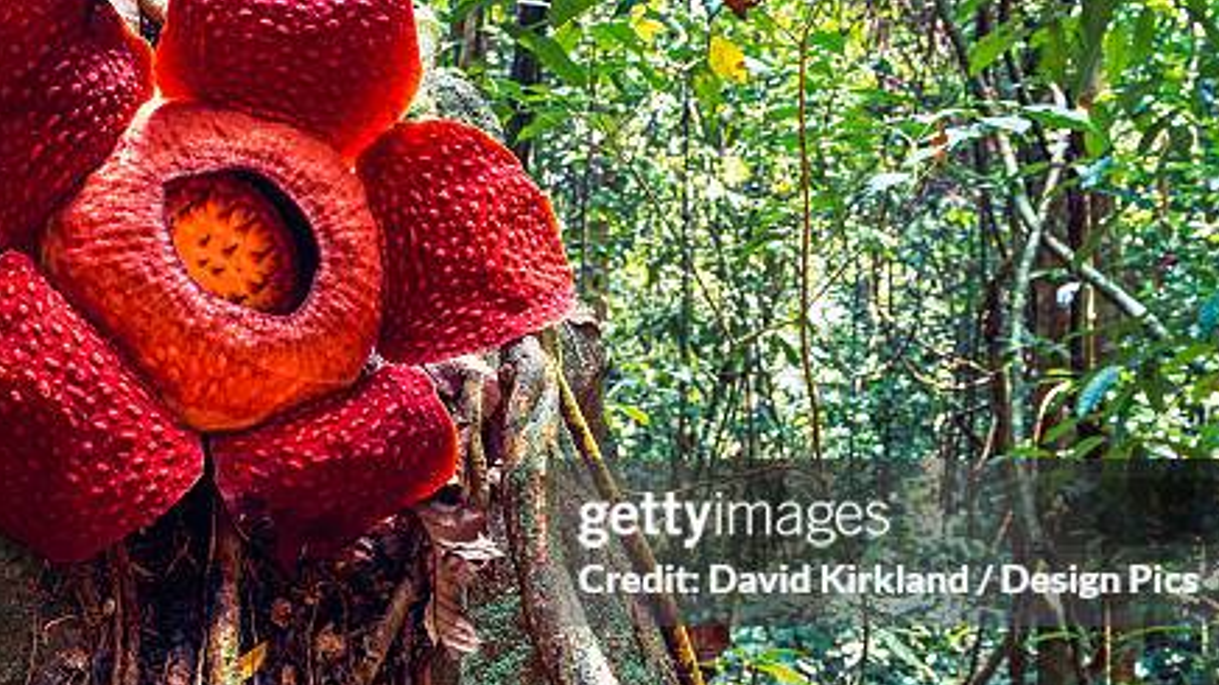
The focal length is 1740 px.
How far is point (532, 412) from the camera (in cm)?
183.4
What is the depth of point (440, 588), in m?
1.768
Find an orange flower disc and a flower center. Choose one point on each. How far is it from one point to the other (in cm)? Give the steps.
Orange flower disc: pixel (216, 289), depth: about 158.5 cm
Flower center: pixel (241, 239), depth: about 161.4 cm
Offset across the image: about 5.1 cm
Depth offset = 161.4 - 158.5 = 2.9 cm
Distance = sqrt(offset across the image^2 + depth offset^2) = sqrt(5.1^2 + 2.9^2) = 5.9 cm
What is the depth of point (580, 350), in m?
2.363
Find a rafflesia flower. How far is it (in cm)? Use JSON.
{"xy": [208, 247], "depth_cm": 159.8}
